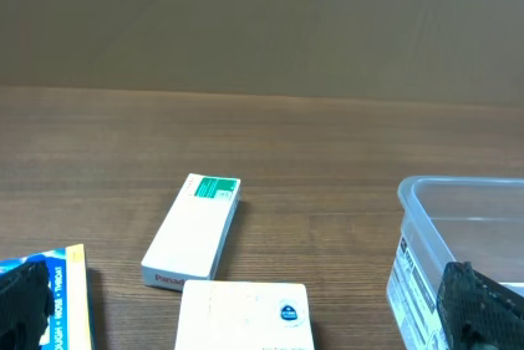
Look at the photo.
For a two-finger grasp, how wide is the white box at (184, 252) (inches)? Roughly is fine. Leave out the unit.
2

Guess how far the white box at (184, 252) is from the lens. In inches, please. Roughly is fine. Leave out the unit.
12

